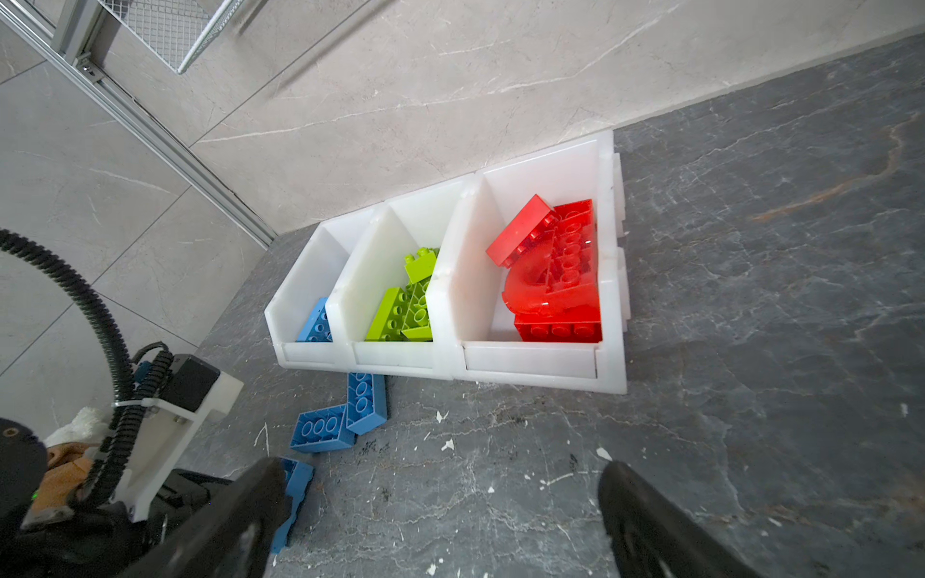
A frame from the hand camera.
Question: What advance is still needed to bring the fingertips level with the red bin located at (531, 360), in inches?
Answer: 4.4 in

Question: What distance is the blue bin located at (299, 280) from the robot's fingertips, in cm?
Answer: 36.4 cm

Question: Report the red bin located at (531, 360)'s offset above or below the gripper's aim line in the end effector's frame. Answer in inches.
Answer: 2.0 in down

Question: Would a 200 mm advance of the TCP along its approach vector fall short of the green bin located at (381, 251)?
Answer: yes

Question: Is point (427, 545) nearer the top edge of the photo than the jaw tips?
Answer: no

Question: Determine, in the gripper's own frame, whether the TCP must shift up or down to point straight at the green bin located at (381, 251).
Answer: down

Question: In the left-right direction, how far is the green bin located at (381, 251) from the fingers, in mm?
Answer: 63 mm to the left

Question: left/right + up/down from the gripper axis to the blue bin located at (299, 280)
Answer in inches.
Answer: 6.9 in to the left; 3.4 in down

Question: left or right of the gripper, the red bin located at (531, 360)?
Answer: right

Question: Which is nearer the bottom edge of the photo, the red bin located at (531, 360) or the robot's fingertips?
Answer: the robot's fingertips

